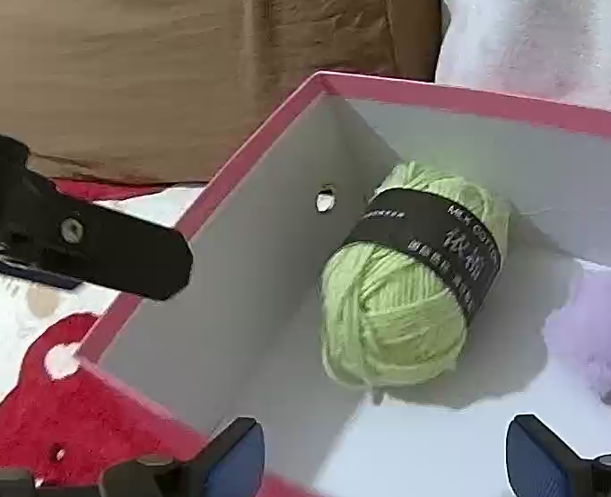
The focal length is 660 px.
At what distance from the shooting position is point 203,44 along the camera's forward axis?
43.4 centimetres

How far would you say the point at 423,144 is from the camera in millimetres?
354

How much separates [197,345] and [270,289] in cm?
5.8

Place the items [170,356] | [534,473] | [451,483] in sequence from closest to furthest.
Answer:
1. [534,473]
2. [451,483]
3. [170,356]

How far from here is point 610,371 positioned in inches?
10.88

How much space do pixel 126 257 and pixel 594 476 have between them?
102 mm

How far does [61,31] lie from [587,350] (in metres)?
0.48

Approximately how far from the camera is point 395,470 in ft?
1.00

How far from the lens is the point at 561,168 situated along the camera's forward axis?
30.7cm

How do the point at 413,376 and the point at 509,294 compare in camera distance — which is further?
the point at 509,294

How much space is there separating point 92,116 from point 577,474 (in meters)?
0.50

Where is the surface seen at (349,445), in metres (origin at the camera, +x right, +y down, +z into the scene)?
(0.021, 0.098, 0.324)

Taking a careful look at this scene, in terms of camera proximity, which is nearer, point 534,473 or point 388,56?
point 534,473

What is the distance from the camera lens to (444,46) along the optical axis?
0.39 meters

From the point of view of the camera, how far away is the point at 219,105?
44.1 cm

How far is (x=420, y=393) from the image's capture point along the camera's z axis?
0.33 meters

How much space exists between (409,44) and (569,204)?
144 millimetres

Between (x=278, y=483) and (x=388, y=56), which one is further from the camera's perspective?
(x=388, y=56)

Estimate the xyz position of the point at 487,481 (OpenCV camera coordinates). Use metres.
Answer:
(0.082, 0.107, 0.286)

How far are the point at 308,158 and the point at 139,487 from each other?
29.8 centimetres

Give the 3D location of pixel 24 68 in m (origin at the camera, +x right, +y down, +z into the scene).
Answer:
(-0.263, -0.167, 0.568)

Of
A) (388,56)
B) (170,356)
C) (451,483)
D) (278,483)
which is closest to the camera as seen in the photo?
(278,483)

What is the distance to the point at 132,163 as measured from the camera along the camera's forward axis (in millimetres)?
514
